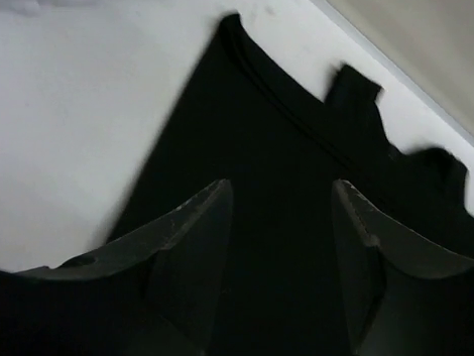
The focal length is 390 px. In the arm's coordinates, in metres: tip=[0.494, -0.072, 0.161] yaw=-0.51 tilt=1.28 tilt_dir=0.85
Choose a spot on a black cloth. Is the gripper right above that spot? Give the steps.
Black cloth: pixel (244, 125)
Going straight down, the gripper lands at: (162, 228)
Gap right in the image ≈ 0.055 m
Gap up in the image ≈ 0.086 m
Image right, in the arm's axes = (cos(yaw), sin(yaw)) = (cos(-0.51), sin(-0.51)) = (0.873, -0.488)
Image up, in the arm's axes = (-sin(yaw), cos(yaw)) = (0.488, 0.873)
Move = gap right * image right + gap up * image up = 0.055 * (0.873, -0.488) + 0.086 * (0.488, 0.873) = (0.090, 0.048) m
New position = tip + move = (0.494, -0.072) + (0.090, 0.048) = (0.584, -0.024) m
Distance to move = sqrt(0.090^2 + 0.048^2) = 0.102 m
Lined up (within 0.02 m)? 0.102 >= 0.02, so no
